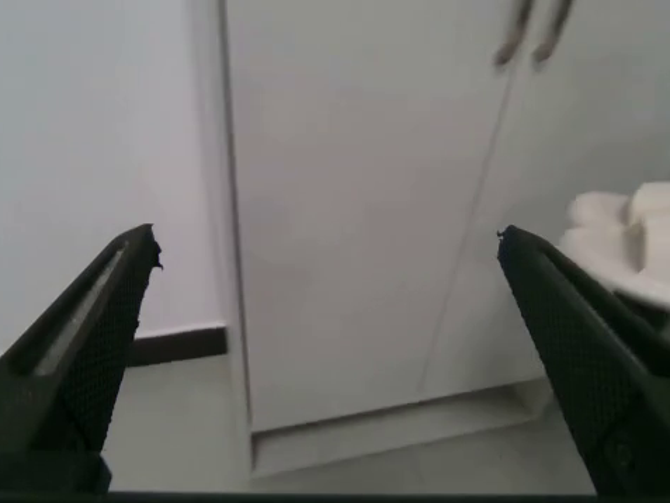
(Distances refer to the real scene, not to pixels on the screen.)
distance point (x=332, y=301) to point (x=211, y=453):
0.405 m.
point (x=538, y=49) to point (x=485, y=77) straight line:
0.058 m.
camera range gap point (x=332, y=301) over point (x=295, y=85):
0.176 m.
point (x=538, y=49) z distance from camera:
0.458 m.
